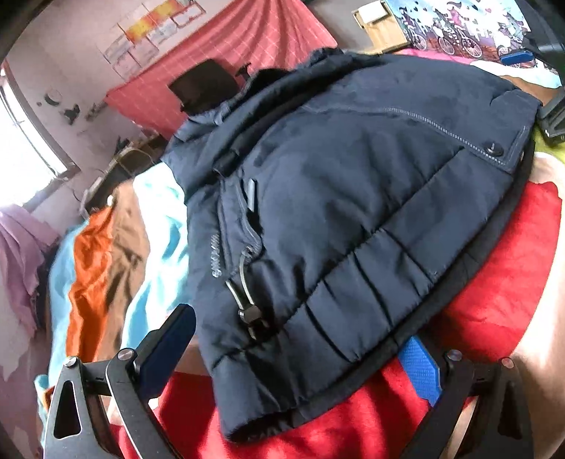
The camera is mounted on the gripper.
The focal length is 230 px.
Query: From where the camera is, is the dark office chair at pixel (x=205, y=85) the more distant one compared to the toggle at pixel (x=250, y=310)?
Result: yes
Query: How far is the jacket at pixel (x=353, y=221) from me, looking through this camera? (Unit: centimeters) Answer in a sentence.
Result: In this image, the depth of the jacket at pixel (x=353, y=221) is roughly 10.6 cm.
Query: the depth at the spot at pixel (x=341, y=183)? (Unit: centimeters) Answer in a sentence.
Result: Relative to the camera, the spot at pixel (x=341, y=183) sits at a depth of 11.8 cm.
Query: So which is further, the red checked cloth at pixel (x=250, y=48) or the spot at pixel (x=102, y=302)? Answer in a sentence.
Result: Between the red checked cloth at pixel (x=250, y=48) and the spot at pixel (x=102, y=302), the object deeper in the scene is the red checked cloth at pixel (x=250, y=48).
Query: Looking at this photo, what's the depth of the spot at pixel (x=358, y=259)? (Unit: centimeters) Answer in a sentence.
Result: Looking through the camera, the spot at pixel (x=358, y=259) is about 9.9 cm away.
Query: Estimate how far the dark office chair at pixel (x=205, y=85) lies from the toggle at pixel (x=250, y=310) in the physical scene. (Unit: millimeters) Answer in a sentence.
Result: The estimated distance from the dark office chair at pixel (x=205, y=85) to the toggle at pixel (x=250, y=310) is 1859 mm.
